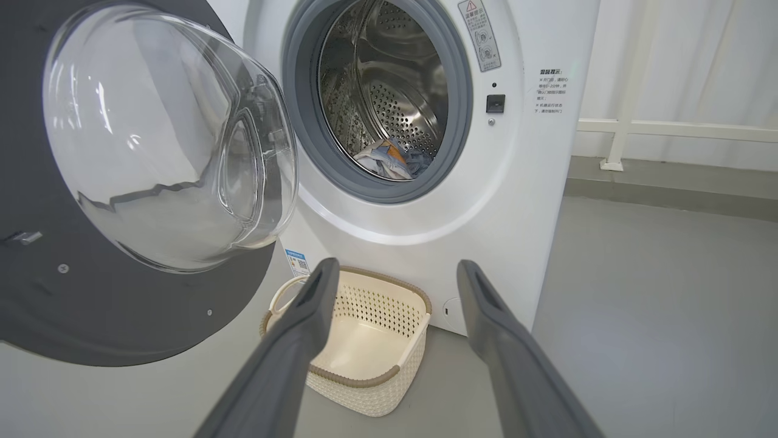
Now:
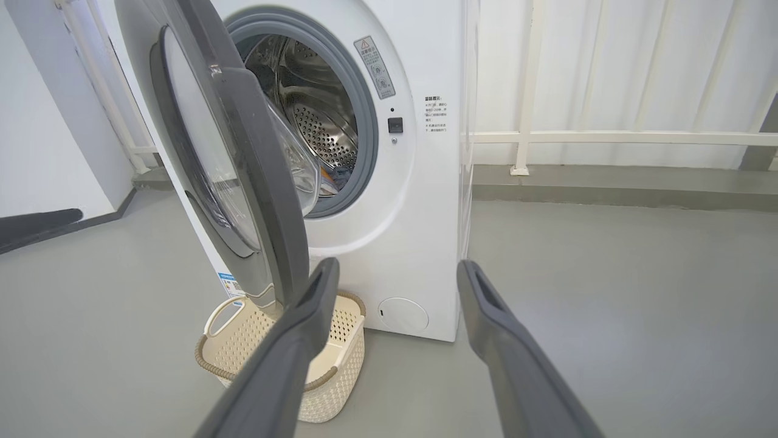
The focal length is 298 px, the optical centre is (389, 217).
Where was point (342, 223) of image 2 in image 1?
[418, 210]
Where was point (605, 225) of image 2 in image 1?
[714, 238]
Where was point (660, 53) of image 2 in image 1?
out of view
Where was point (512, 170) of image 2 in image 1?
[602, 164]
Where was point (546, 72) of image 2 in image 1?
[657, 51]
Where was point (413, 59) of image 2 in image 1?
[532, 22]
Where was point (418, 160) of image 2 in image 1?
[519, 146]
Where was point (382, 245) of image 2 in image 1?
[459, 239]
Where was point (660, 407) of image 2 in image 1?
out of view
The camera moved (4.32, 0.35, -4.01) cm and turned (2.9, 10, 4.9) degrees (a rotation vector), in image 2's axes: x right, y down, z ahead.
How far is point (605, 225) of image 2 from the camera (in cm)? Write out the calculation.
Same point in image 1: (714, 238)
Lens distortion: too large to triangulate
Estimated depth ≈ 94.0 cm
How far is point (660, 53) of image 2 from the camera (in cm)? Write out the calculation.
Same point in image 1: out of view, so can't triangulate
Estimated depth ≈ 89.7 cm
